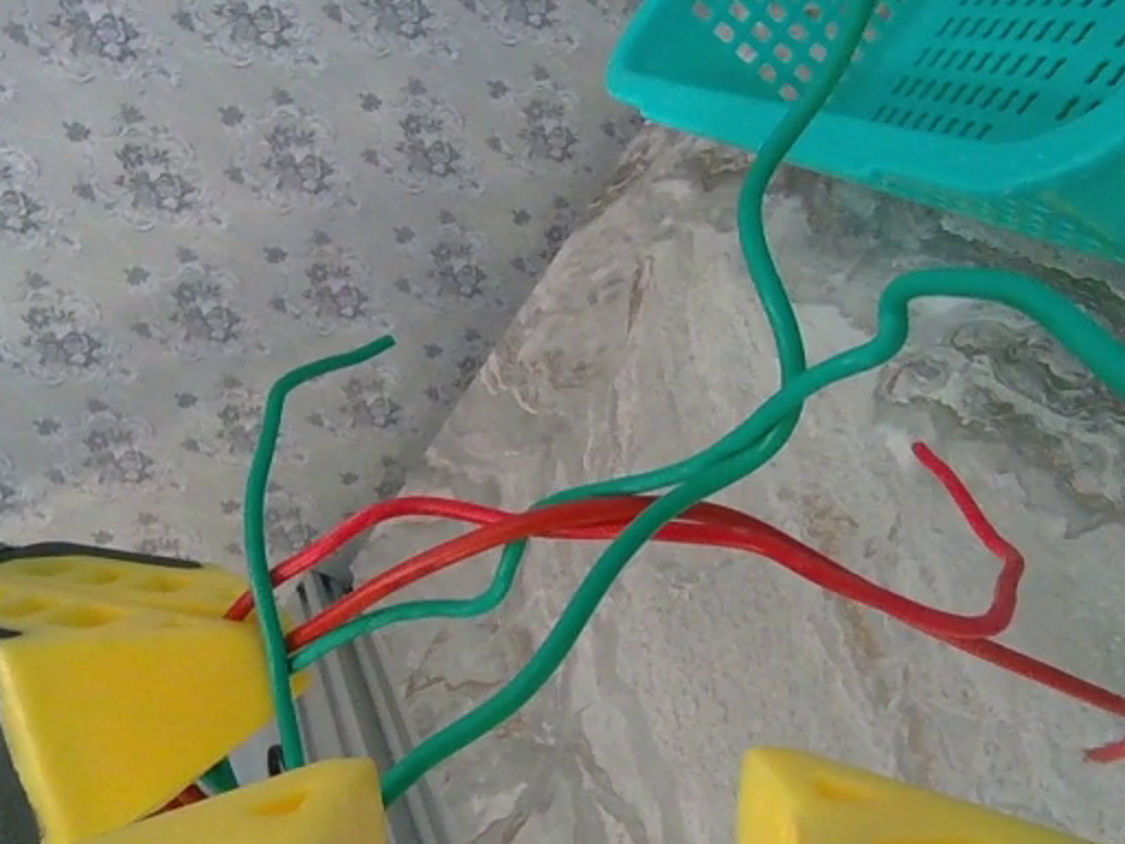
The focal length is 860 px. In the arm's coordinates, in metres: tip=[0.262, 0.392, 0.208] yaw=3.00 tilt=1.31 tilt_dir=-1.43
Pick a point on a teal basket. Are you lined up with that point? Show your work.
Teal basket: pixel (1044, 90)
Spot straight below the gripper: below the image
Offset right in the image ≈ 0.096 m
Offset up in the image ≈ 0.280 m
Image right, in the arm's axes = (cos(yaw), sin(yaw)) = (cos(3.00), sin(3.00)) = (-0.990, 0.141)
Image up, in the arm's axes = (-sin(yaw), cos(yaw)) = (-0.141, -0.990)
Move = offset right * image right + offset up * image up = 0.096 * (-0.990, 0.141) + 0.280 * (-0.141, -0.990) = (-0.135, -0.264) m
Goal = tip + move = (0.262, 0.392) + (-0.135, -0.264) = (0.127, 0.128) m
Distance to move = sqrt((-0.135)^2 + (-0.264)^2) = 0.297 m
Lined up (within 0.02 m)? 0.297 >= 0.02, so no
